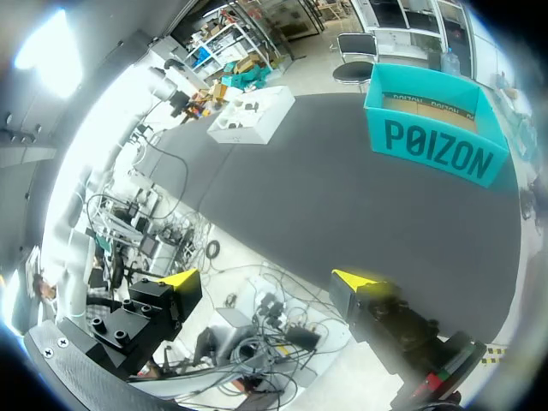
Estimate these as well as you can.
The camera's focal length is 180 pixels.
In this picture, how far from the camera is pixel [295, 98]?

740 millimetres.

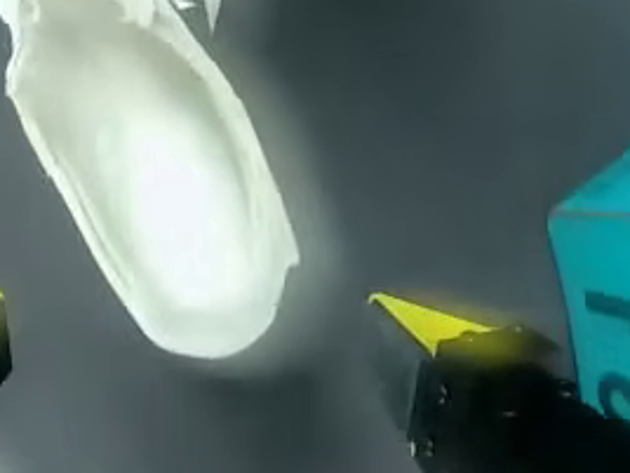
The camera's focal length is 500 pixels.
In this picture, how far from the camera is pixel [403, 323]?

101 millimetres.

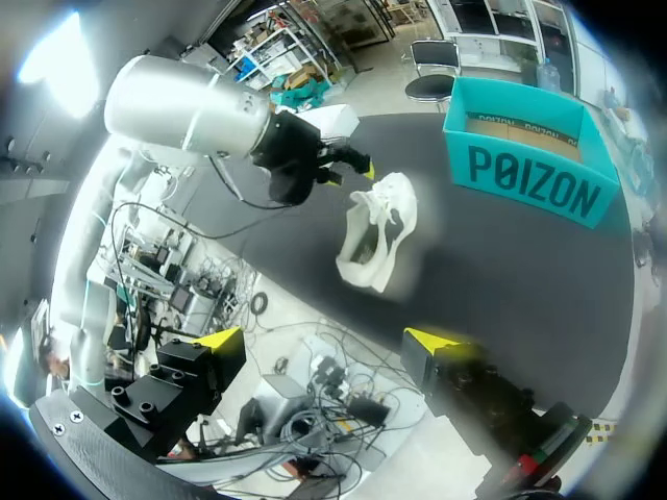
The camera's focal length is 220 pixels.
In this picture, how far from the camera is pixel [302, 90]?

2736 millimetres.

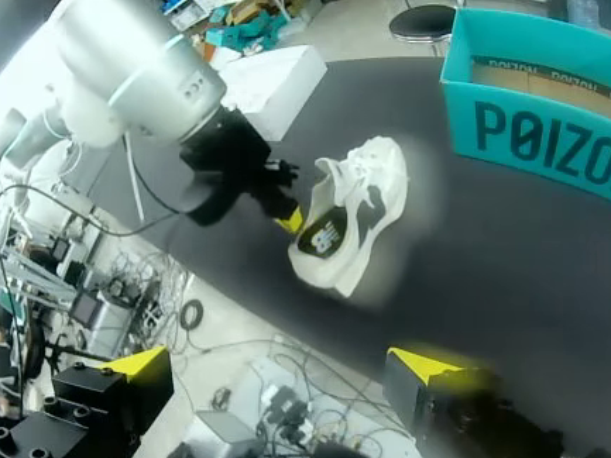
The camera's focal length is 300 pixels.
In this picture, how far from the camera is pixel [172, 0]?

3240 millimetres.

